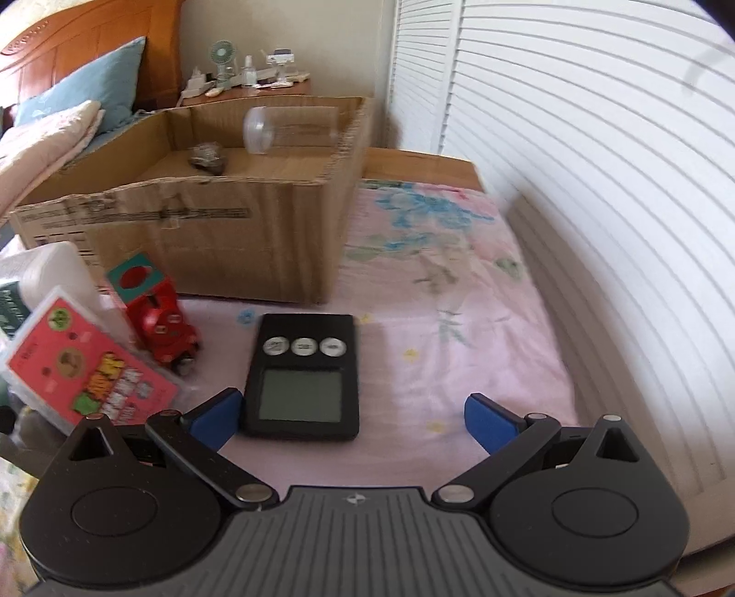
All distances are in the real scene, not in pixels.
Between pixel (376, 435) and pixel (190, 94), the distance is 52in.
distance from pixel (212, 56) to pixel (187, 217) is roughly 50in
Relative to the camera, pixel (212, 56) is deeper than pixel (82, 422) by 33in.
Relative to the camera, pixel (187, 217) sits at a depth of 6in.
